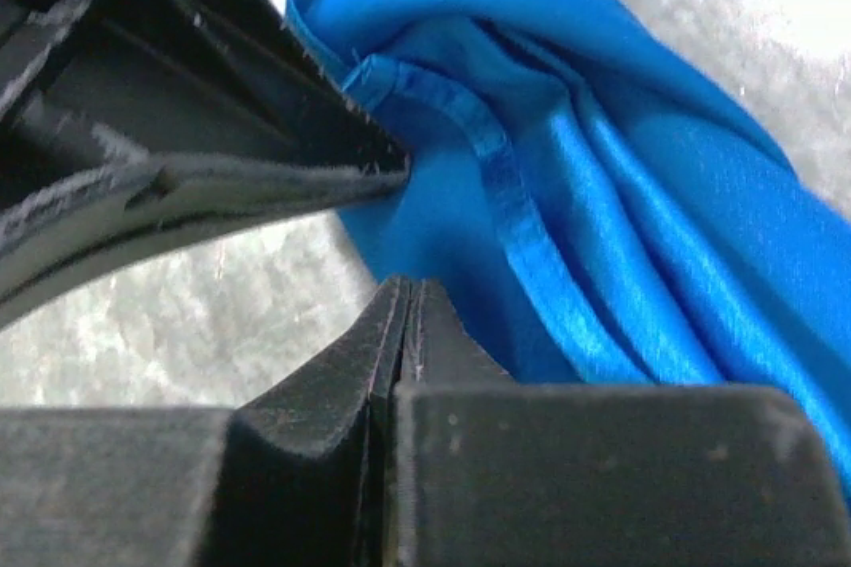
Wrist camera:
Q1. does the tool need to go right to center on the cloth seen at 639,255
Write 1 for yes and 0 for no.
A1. 1

